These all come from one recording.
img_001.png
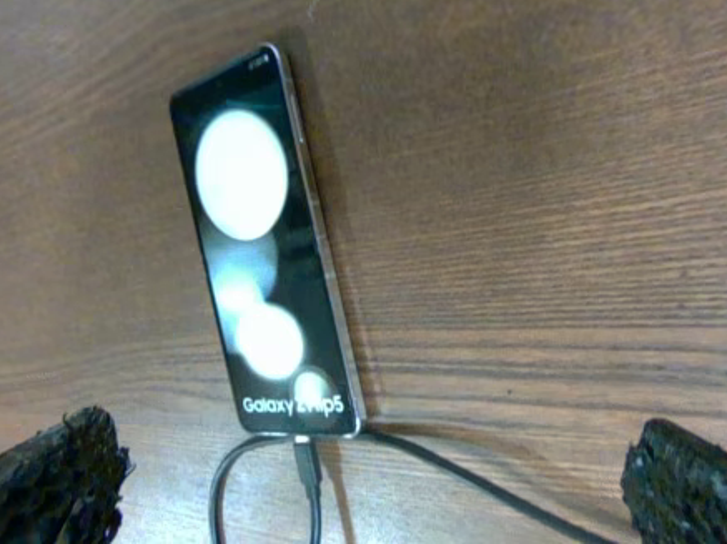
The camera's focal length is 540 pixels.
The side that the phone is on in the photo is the left.
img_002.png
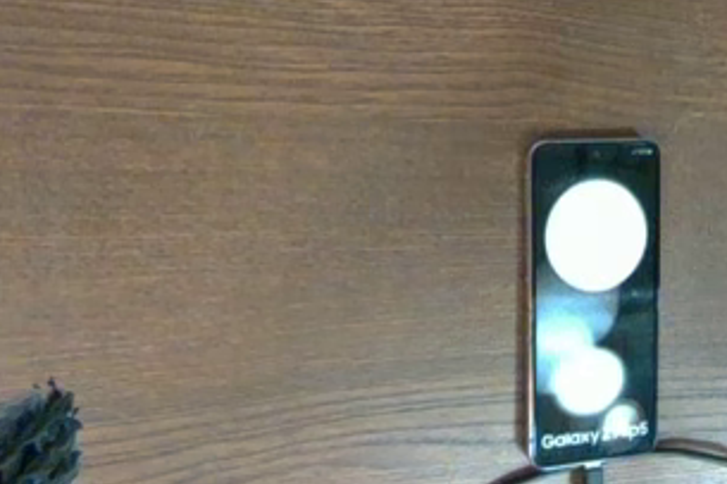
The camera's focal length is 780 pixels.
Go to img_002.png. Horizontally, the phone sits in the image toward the right.
